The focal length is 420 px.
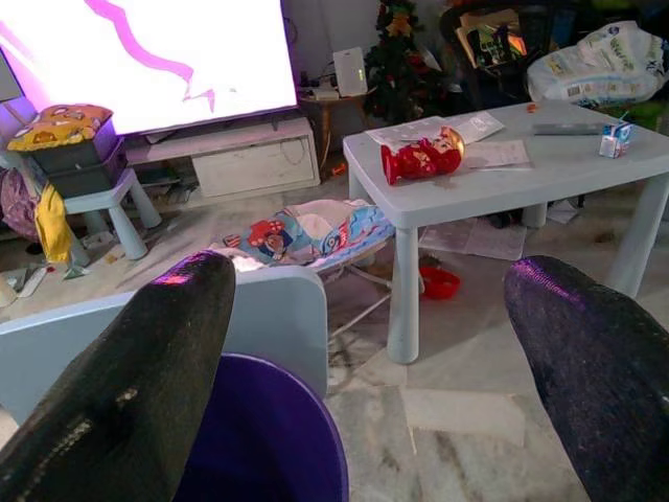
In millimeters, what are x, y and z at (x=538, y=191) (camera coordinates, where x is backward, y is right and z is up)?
(-901, 432, 114)

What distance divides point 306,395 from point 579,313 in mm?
333

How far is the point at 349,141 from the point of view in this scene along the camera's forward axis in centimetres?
123.2

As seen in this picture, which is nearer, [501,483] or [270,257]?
[501,483]

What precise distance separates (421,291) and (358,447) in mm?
496

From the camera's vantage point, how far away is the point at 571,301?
0.250 ft

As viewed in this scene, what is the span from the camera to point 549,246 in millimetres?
1423

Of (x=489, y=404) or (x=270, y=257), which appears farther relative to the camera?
(x=270, y=257)

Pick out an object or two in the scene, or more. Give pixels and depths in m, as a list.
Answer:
- grey table (502, 177): 0.942 m
- red toy (422, 157): 0.937 m

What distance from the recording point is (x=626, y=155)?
0.957 metres

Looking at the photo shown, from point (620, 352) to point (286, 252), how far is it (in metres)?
1.306

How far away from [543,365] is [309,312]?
38.7 cm

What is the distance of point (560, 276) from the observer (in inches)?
3.29

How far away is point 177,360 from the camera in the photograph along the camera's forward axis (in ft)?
0.215

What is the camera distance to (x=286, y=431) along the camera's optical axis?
1.402 feet

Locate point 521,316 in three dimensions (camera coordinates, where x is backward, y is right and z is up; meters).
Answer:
(-0.094, 0.041, -0.016)

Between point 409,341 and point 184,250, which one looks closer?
point 409,341

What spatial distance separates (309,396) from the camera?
37.3 centimetres
